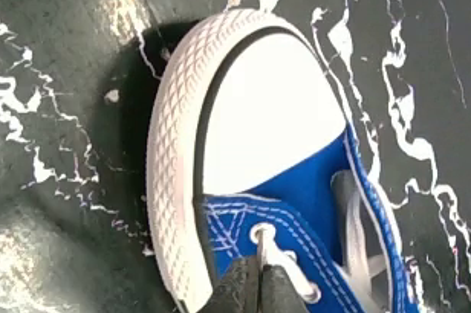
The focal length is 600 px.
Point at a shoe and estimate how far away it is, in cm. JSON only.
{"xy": [254, 162], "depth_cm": 20.8}
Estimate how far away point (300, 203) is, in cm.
22.2
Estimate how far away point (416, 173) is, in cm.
33.8
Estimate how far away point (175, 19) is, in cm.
22.5
